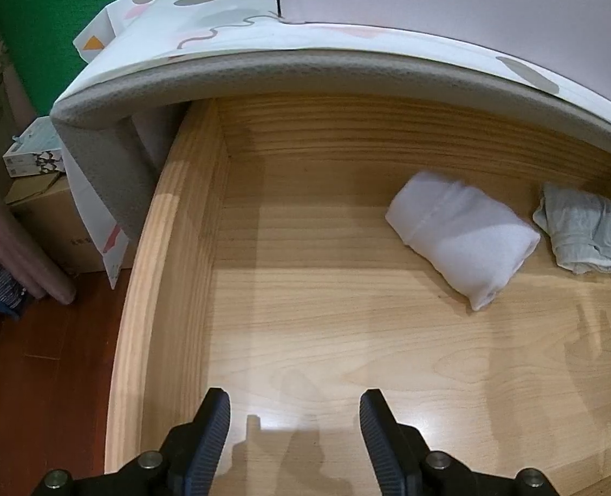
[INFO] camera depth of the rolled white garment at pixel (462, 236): 17.6 centimetres
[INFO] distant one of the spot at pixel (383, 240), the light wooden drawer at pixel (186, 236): The spot at pixel (383, 240)
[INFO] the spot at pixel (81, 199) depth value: 16.7 centimetres
